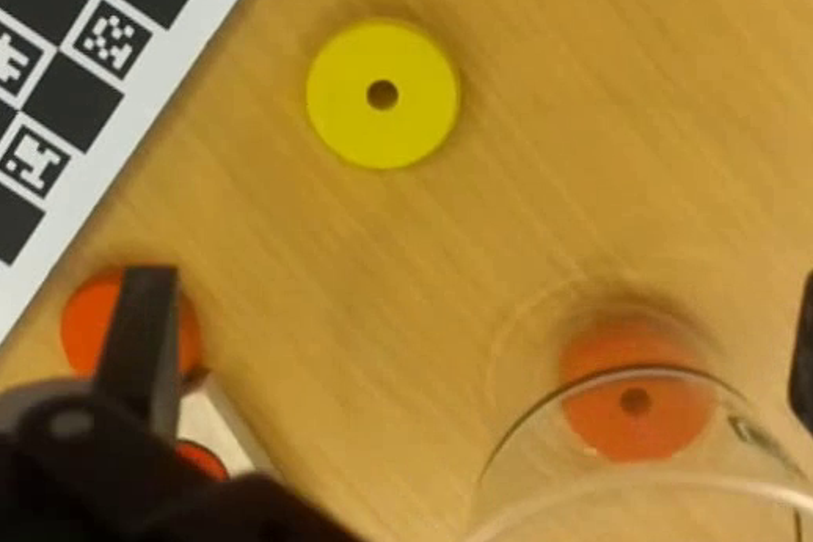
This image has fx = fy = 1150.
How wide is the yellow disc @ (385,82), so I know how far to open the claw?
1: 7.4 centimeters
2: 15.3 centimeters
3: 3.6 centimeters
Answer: 3
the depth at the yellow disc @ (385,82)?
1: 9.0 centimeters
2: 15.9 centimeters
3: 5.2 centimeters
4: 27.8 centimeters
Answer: 4
